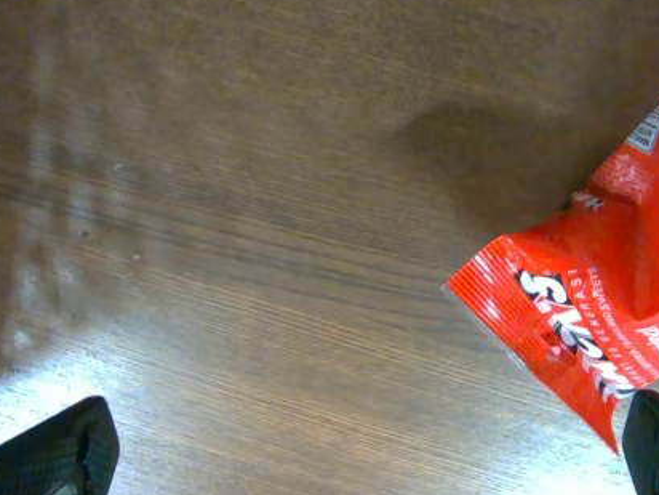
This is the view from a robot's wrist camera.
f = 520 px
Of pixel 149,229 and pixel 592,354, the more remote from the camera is pixel 149,229.
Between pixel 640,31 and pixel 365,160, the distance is 12.6cm.
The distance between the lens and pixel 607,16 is 20.1cm.
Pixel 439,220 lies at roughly 23.5cm from the camera.
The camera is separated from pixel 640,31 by 20.0cm.
